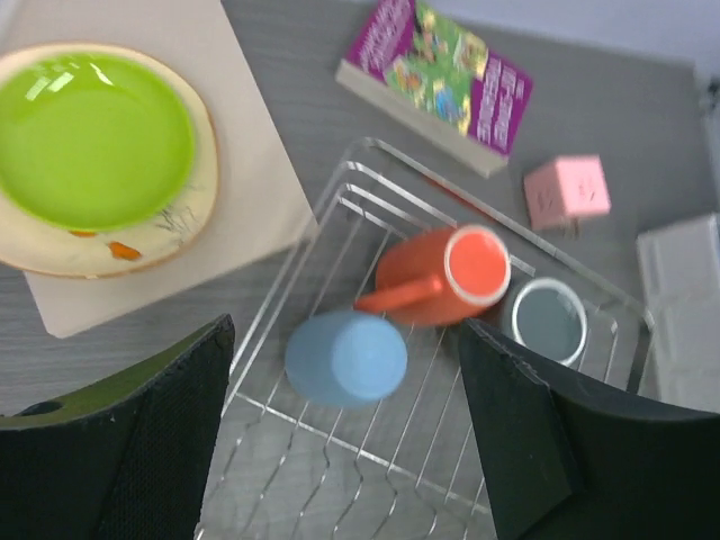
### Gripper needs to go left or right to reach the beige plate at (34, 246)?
Left.

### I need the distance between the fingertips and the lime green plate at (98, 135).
322 mm.

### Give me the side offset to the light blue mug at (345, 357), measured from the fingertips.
6 mm left.

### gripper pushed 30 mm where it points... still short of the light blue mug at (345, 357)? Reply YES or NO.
YES.

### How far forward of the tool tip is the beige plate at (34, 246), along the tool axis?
150 mm.

